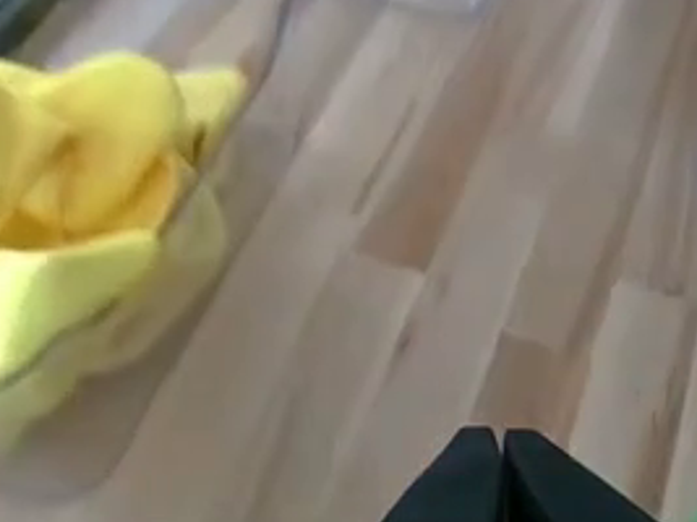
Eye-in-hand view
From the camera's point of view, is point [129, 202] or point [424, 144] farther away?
Looks like point [424, 144].

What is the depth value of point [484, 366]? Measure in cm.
It's 38.2cm away.

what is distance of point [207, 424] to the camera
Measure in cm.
37.0cm from the camera.

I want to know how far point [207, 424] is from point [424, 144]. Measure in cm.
They're about 19.5cm apart.

